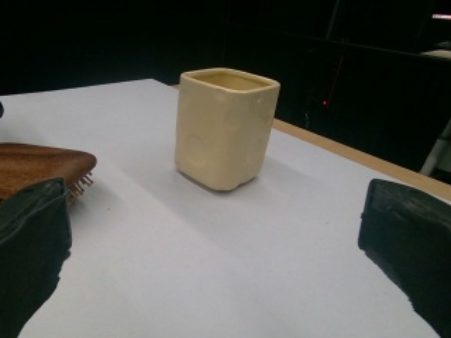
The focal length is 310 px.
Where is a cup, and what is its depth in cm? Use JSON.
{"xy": [227, 96], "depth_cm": 26.4}
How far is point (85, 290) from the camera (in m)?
0.205
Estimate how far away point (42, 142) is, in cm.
38.8
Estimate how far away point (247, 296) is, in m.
0.210
